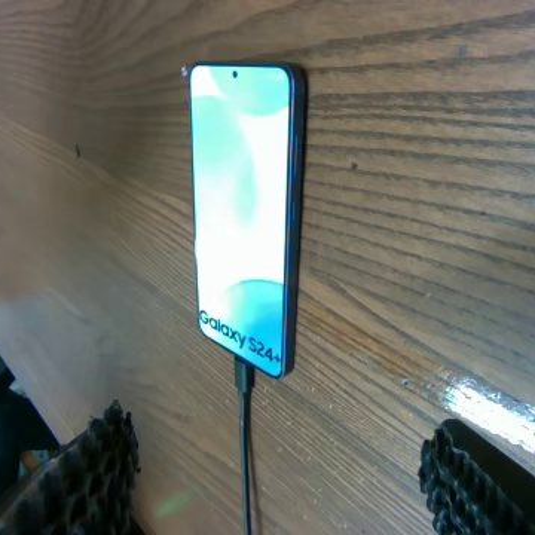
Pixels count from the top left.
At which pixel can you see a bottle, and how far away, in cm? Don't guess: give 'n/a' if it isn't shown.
n/a
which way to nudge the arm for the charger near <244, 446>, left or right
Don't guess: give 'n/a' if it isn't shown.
Left.
